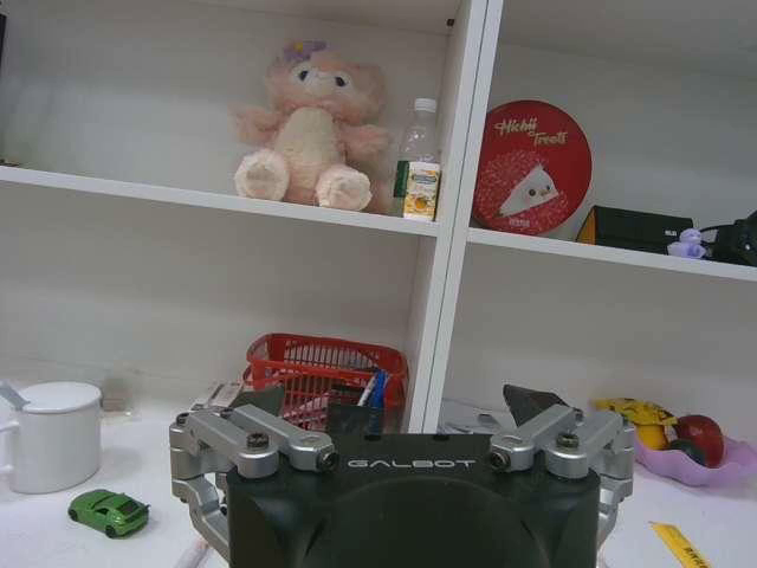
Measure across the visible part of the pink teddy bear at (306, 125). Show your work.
True size ~ 22.2 cm
Opposite edges: (236, 123), (382, 128)
Apparent size = sqrt((382 - 236)**2 + (128 - 123)**2) = 146 px
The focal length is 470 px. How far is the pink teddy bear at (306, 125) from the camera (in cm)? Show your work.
Depth = focal length * true size / apparent size = 470 * 22.2 / 146 = 71.5 cm
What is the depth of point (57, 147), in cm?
81.6
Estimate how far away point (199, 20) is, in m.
0.786
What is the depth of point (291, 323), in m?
0.856
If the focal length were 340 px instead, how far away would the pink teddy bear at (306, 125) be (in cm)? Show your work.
Depth = focal length * true size / apparent size = 340 * 22.2 / 146 = 51.7 cm
